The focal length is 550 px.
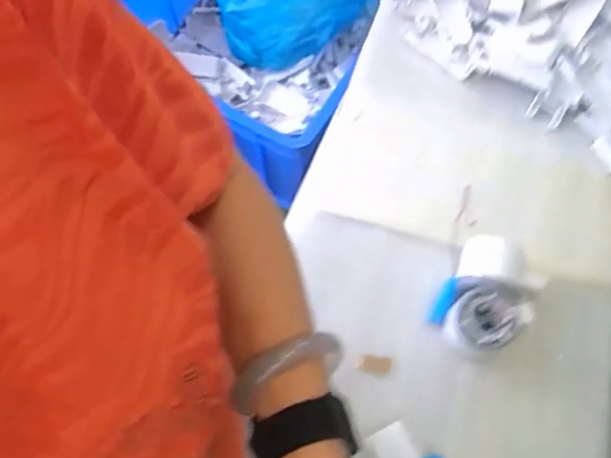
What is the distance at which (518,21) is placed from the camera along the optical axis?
0.659m

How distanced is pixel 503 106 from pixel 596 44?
143mm

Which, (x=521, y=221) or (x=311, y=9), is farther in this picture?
(x=311, y=9)

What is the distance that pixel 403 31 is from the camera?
0.675 metres

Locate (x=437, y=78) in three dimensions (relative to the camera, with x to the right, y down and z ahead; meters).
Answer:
(0.161, -0.184, 0.659)

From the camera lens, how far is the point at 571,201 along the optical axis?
1.925 feet

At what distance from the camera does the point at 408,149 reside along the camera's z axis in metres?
0.625

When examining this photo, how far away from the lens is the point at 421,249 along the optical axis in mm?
564

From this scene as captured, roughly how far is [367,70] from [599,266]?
1.128 ft

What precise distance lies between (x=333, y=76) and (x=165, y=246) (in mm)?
736

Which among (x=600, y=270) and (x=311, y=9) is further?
(x=311, y=9)

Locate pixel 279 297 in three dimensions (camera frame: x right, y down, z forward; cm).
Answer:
(-1.6, 4.2, 33.5)

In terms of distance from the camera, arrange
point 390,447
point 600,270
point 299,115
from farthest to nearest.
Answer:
point 299,115 > point 600,270 > point 390,447

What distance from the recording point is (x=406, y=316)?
54.7cm

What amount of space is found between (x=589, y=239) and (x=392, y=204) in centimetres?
21.1

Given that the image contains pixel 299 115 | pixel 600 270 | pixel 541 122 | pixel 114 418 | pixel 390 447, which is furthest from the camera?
pixel 299 115

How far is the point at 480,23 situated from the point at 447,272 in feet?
1.115

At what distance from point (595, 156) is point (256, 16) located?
0.543m

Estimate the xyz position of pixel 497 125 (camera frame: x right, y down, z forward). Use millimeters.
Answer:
(225, -121, 629)

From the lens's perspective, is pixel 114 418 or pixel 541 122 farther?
pixel 541 122

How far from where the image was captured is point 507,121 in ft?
2.067

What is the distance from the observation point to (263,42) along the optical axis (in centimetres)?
87.5

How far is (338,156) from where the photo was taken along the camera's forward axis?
0.622 m
